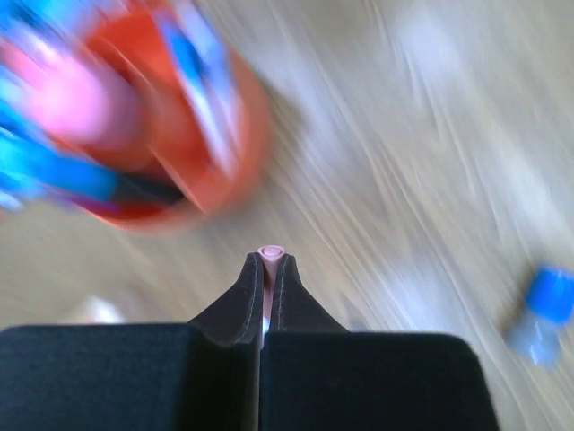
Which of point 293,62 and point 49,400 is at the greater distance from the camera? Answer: point 293,62
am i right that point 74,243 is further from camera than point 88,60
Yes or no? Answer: yes
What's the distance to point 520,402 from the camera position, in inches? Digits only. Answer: 11.0
